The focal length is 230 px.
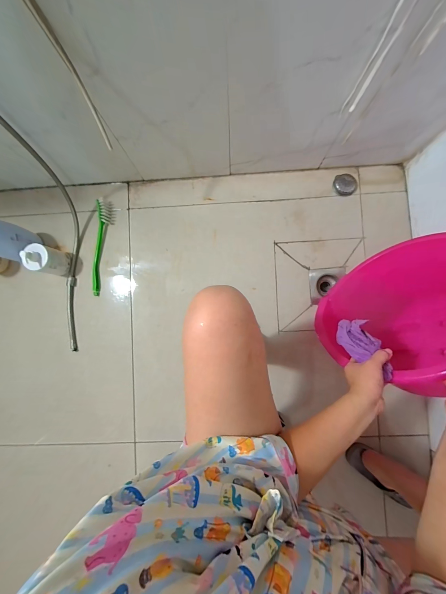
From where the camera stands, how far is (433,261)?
607mm

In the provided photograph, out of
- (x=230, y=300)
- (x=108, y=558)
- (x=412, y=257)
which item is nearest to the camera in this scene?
(x=108, y=558)

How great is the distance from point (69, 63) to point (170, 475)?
679mm

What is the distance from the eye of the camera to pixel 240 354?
309 millimetres

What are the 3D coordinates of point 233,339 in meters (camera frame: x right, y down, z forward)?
(0.014, 0.056, 0.303)

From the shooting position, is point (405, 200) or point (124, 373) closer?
point (405, 200)

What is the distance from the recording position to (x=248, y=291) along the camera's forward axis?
2.615ft

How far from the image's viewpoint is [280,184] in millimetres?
803

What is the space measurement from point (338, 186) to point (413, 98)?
0.283 m

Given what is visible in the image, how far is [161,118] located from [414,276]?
2.579ft

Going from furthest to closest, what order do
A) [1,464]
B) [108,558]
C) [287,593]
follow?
[1,464], [287,593], [108,558]

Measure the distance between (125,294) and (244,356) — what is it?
24.71 inches

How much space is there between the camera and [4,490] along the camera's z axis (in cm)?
82.2

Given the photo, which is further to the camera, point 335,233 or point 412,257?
point 335,233

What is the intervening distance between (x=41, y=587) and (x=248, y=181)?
2.945ft

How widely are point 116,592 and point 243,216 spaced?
81.9 centimetres

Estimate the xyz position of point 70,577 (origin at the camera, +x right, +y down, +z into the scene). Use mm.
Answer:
(-93, 172, 141)

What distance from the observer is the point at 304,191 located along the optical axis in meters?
0.809

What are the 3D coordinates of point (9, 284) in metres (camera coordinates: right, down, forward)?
(-0.733, -0.043, 0.794)

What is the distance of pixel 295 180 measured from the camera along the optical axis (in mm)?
805

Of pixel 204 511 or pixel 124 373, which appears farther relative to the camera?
pixel 124 373

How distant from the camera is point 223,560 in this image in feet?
0.602

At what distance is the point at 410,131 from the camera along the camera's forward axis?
64.5cm
